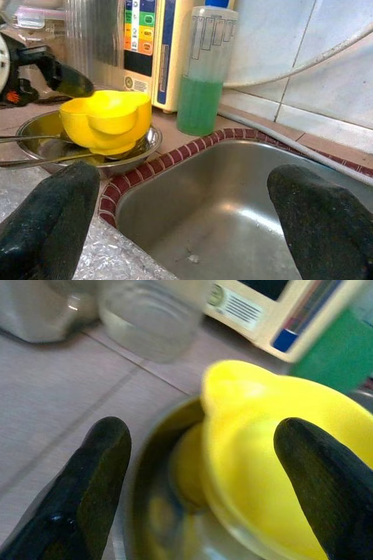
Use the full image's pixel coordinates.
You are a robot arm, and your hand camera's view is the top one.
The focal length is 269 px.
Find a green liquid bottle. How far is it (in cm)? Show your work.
Location: (206, 70)
Edges: (187, 64), (226, 70)
Size in pixels = √((226 - 187)² + (70 - 64)²) = 39 px
True size ≈ 5.5 cm
Depth = focal length · true size / size in pixels = 269 · 5.5 / 39 = 37.9 cm
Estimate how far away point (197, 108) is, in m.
0.387
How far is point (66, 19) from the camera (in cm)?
41.4
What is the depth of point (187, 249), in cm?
40.9
